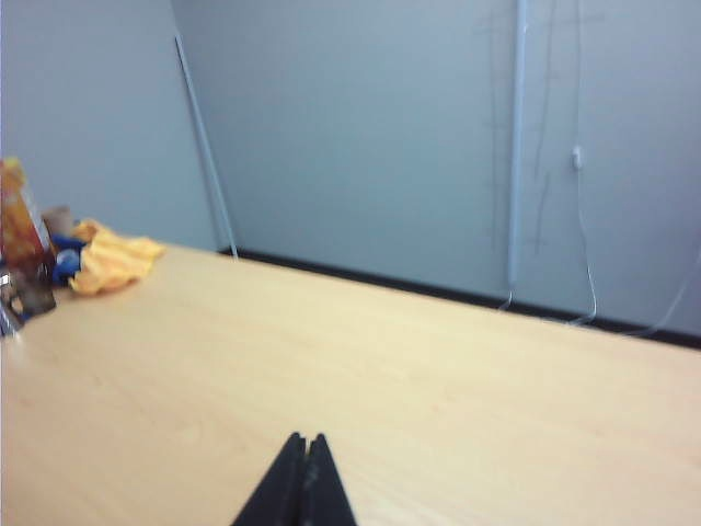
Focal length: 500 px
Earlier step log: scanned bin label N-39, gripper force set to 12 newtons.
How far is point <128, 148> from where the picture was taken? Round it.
2.4 m
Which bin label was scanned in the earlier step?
The bin label scanned was N-39.
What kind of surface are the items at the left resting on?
A light wood-look tabletop
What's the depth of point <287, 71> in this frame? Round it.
2.3 m
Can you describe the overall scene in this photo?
A wide, mostly empty tabletop stretches in front of a plain grey-blue wall with thin cords and conduits running along it. A cluster of items, including an orange-yellow cloth, sits at the left edge. The dark tips of a gripper poke in at the bottom.
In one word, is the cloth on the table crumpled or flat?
Crumpled
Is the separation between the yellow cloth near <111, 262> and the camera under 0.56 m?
No
